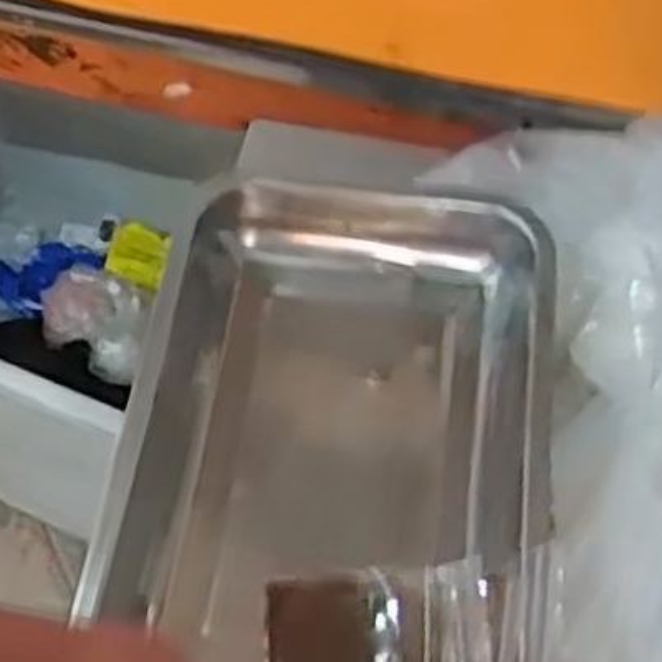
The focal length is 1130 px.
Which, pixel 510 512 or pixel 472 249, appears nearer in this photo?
pixel 510 512

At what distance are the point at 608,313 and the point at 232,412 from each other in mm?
216

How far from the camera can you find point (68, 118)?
153.4cm

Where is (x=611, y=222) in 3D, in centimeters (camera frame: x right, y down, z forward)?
(15.7, -6.1, 63.6)

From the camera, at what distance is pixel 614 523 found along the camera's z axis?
55.1 cm

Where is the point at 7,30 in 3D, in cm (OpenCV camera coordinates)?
(-24.6, -22.8, 83.7)

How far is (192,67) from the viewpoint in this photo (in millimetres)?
811

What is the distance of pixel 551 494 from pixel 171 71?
43.4 cm

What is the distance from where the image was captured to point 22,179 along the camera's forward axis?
1600 millimetres

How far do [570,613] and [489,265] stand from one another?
0.200 meters

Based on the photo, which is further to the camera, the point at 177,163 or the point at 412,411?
the point at 177,163

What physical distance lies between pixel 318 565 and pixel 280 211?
0.202 meters

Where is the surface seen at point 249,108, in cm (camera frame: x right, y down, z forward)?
(-6.0, -16.4, 81.8)

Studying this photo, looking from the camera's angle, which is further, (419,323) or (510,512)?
(419,323)

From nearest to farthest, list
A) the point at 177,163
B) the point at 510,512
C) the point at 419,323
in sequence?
the point at 510,512 < the point at 419,323 < the point at 177,163

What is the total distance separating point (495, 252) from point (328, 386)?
123mm

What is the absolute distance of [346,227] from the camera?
0.650 meters

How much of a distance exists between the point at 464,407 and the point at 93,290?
83.3cm

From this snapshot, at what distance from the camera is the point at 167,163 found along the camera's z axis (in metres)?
1.524

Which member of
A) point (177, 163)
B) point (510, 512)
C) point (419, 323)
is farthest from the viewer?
point (177, 163)

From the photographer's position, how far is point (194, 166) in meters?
1.518

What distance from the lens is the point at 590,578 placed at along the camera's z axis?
552 millimetres

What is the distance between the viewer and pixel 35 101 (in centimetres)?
153.2
